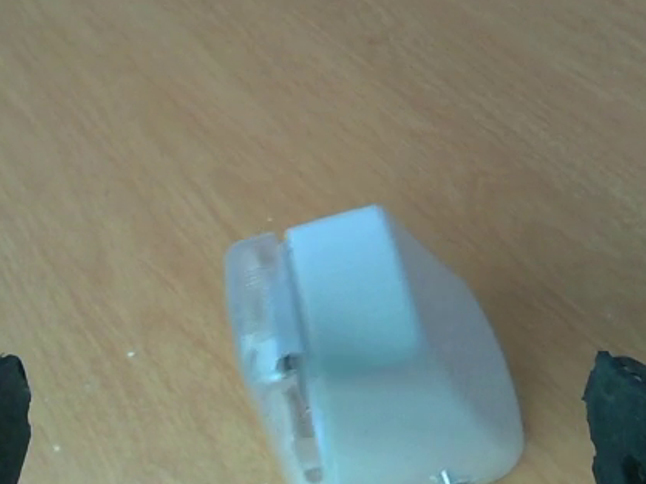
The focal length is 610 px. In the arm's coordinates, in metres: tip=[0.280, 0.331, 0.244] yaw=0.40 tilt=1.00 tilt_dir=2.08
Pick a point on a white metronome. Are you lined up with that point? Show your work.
White metronome: pixel (376, 371)
Going straight down, the gripper lands at: (359, 453)
Error right in the picture ~ 0.009 m
Error up in the picture ~ 0.011 m
Picture right, in the arm's axes = (cos(yaw), sin(yaw)) = (cos(0.40), sin(0.40)) = (0.921, 0.389)
Picture up, in the arm's axes = (-sin(yaw), cos(yaw)) = (-0.389, 0.921)
Move = error right * picture right + error up * picture up = 0.009 * (0.921, 0.389) + 0.011 * (-0.389, 0.921) = (0.004, 0.014) m
Target = tip + move = (0.280, 0.331) + (0.004, 0.014) = (0.284, 0.345) m
Distance to move = sqrt(0.004**2 + 0.014**2) = 0.015 m
Lined up (within 0.02 m)? 0.015 < 0.02, so yes
